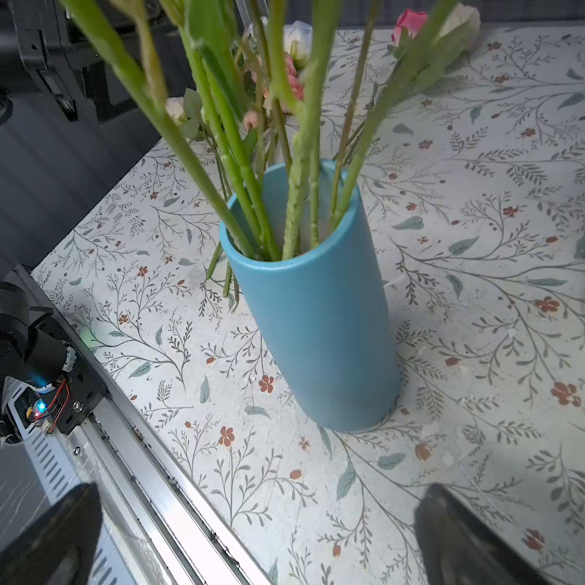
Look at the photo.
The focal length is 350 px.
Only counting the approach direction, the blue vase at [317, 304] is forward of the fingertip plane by 9cm.
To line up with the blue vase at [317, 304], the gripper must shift right.
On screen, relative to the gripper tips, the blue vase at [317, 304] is higher.
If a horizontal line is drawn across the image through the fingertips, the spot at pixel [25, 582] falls below it.
